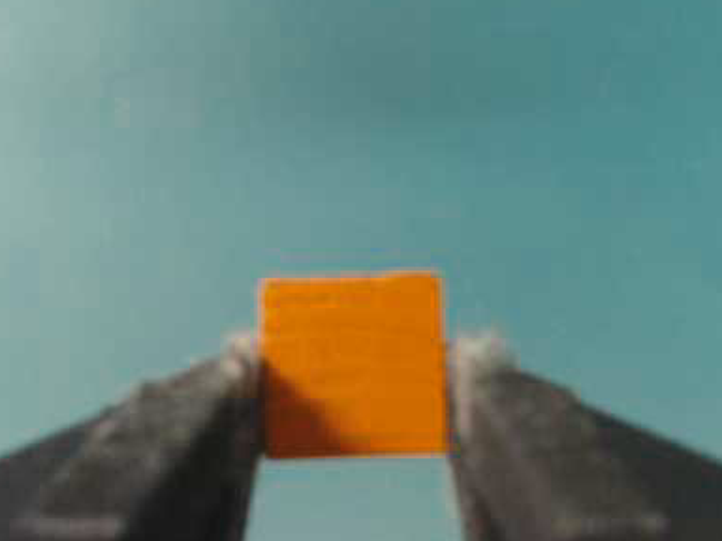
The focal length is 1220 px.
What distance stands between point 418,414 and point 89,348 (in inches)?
9.68

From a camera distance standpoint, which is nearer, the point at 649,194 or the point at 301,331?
the point at 301,331

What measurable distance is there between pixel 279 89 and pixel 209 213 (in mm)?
46

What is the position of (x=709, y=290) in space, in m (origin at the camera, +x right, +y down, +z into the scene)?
(0.108, 0.006, 0.380)

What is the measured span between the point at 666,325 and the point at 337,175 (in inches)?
4.45

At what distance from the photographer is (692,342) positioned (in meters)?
0.378

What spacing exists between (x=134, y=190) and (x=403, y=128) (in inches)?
3.44

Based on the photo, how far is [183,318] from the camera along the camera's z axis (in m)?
0.383

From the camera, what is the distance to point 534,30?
394mm

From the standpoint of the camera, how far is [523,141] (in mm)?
389

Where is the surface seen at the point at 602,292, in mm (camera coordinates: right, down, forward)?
(75, 7, 381)

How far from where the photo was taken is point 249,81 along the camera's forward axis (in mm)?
394

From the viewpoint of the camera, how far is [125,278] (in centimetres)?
38.5

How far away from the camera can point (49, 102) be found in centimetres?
39.4

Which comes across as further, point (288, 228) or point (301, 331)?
point (288, 228)

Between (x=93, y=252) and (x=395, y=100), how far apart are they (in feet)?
0.352

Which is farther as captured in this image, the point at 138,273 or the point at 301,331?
the point at 138,273

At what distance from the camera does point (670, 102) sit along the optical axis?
1.277 feet

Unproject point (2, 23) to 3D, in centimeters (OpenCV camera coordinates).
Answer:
(-11.6, -8.0, 39.9)

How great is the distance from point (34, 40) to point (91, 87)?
2.4 centimetres

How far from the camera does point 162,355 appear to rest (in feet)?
1.249
